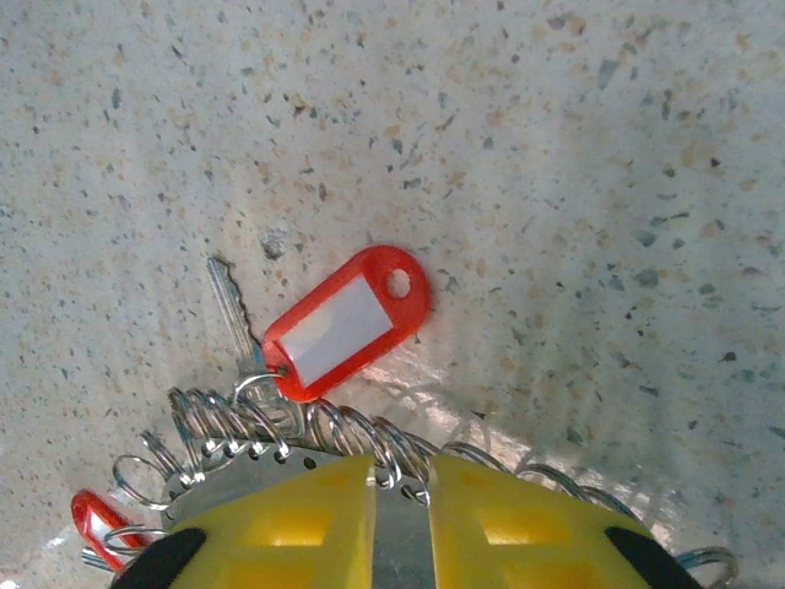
Input: Let's figure out how wide the red tag at pixel (x=347, y=320) is. Answer in inches. Answer in a sentence.
Output: Width-wise, the red tag at pixel (x=347, y=320) comes in at 0.9 inches.
Input: Could you work out the distance between the red tag at pixel (x=347, y=320) and the keys at pixel (x=229, y=307)? Answer in inches. Answer in a sentence.
Output: The distance of the red tag at pixel (x=347, y=320) from the keys at pixel (x=229, y=307) is about 1.5 inches.
